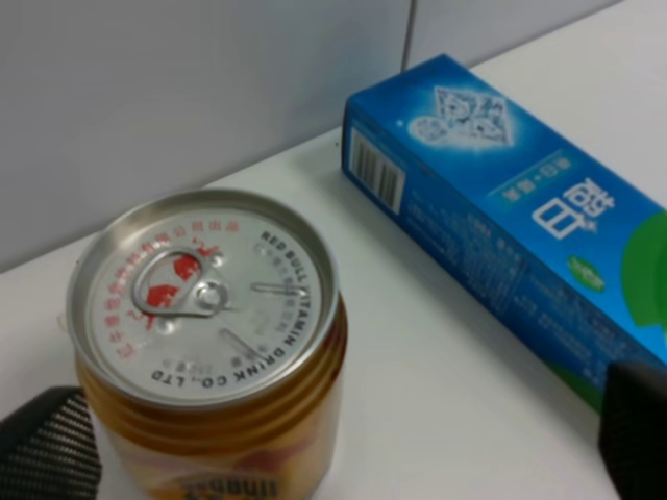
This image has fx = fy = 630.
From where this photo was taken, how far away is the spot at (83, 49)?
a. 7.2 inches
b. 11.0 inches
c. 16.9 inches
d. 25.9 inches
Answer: b
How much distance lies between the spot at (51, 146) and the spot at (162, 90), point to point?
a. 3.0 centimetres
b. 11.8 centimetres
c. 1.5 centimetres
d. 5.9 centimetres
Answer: d
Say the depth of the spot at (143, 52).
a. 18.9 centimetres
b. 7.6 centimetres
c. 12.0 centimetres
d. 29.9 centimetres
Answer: d
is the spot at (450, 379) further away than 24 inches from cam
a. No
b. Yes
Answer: a
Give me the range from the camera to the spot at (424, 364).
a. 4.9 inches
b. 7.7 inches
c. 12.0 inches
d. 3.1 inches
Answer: c
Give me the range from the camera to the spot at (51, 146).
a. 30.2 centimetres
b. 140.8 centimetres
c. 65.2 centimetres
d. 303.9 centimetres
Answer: a
